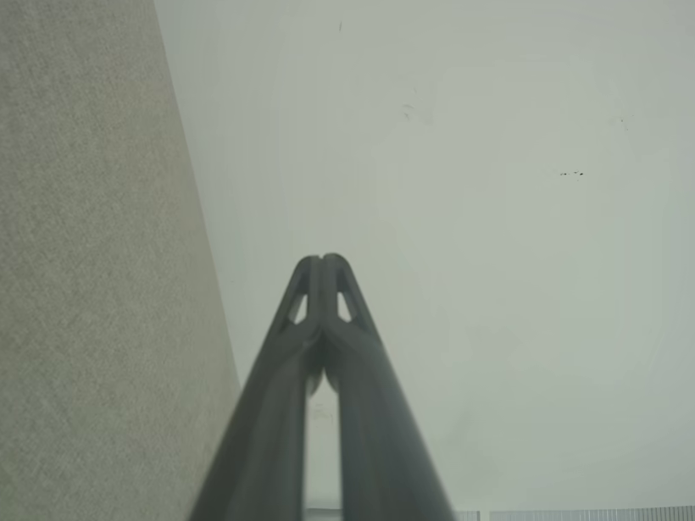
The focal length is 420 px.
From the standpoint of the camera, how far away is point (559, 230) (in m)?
0.695

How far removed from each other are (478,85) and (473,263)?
1.003 feet

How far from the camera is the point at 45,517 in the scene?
7.61 inches

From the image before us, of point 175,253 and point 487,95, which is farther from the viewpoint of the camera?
point 487,95

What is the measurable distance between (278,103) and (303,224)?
199 millimetres

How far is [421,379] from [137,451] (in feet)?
2.349

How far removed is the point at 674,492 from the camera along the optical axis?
108.0 cm

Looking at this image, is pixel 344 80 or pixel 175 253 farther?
pixel 344 80

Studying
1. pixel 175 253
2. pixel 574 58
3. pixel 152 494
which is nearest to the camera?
pixel 152 494

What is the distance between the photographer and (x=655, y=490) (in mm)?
1072

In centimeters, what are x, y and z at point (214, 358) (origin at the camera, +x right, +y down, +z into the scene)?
(-14.9, 10.8, 46.7)

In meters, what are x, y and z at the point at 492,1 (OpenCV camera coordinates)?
(0.180, -0.323, 0.496)

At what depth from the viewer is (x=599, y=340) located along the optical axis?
84.4 centimetres

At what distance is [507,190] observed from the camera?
65.3 cm

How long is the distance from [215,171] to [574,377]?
33.03 inches

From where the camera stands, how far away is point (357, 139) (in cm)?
59.9

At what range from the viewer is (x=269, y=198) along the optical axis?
652mm

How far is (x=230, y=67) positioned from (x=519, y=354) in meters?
0.757

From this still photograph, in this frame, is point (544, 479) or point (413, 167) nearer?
point (413, 167)

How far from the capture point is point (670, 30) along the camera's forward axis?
1.678 feet

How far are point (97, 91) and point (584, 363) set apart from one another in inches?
37.99

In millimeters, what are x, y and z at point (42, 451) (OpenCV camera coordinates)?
(-141, 89, 191)

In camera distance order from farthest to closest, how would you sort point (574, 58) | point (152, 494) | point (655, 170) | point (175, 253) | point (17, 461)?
point (655, 170) > point (574, 58) > point (175, 253) > point (152, 494) > point (17, 461)
